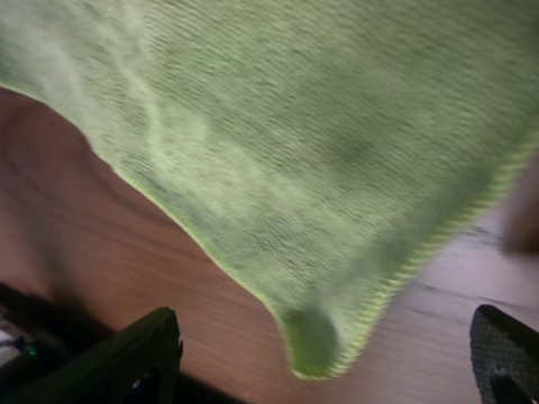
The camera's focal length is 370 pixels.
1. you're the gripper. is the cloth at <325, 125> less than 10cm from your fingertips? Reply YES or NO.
YES
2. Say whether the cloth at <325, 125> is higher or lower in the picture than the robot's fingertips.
higher
